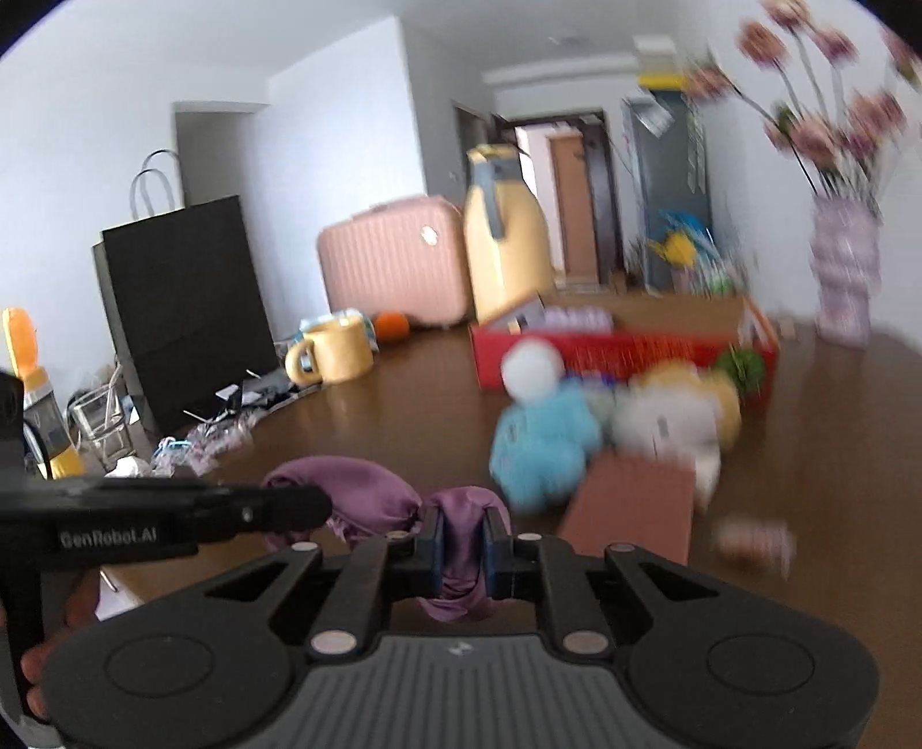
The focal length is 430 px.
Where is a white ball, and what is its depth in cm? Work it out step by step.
Position in the image: (533, 365)
Edge pixels: (504, 384), (561, 355)
Size in the image = √((561 - 504)² + (384 - 355)²) = 64 px
Actual size ≈ 6.4 cm
Distance = focal length × actual size / size in the image = 430 × 6.4 / 64 = 43.0 cm
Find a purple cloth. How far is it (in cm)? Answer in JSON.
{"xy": [373, 503], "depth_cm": 16.6}
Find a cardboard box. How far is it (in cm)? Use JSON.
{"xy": [587, 357], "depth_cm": 41.6}
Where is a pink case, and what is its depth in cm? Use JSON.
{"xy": [398, 256], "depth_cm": 73.3}
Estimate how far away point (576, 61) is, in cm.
326.8
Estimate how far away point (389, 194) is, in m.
2.804
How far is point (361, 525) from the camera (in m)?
0.164
